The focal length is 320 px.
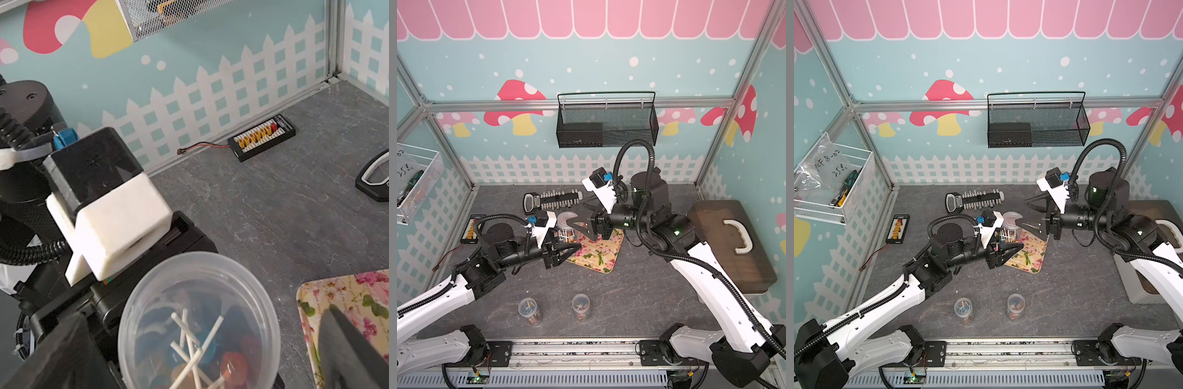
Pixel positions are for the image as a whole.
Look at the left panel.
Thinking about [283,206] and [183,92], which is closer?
[283,206]

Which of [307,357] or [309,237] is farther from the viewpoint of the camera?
[309,237]

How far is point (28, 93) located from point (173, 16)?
0.38 m

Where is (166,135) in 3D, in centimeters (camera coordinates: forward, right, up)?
(82.2, -7.3, 14.6)

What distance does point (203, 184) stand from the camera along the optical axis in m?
0.71

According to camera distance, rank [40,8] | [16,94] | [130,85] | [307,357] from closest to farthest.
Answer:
[16,94] → [307,357] → [40,8] → [130,85]

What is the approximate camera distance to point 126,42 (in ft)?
2.12

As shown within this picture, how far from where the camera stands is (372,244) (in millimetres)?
530

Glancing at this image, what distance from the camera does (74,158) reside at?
125 mm

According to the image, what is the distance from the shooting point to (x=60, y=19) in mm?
577

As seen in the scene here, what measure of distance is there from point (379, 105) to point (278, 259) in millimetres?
434

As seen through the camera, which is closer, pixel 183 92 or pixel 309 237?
pixel 309 237

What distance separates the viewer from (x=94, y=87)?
2.232 ft

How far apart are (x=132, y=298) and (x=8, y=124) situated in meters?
0.09

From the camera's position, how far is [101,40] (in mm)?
625

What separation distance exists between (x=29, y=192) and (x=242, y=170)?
57.3 cm

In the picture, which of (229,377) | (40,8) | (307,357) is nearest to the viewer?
(229,377)

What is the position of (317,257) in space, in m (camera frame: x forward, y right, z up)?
(0.542, 0.203, -0.094)

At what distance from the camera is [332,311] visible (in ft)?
0.30

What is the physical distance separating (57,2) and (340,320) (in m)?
0.66

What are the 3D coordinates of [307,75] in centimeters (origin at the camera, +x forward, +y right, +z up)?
(86.7, 31.8, 31.5)

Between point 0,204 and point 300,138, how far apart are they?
656 millimetres

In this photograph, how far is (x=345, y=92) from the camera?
76.9 centimetres
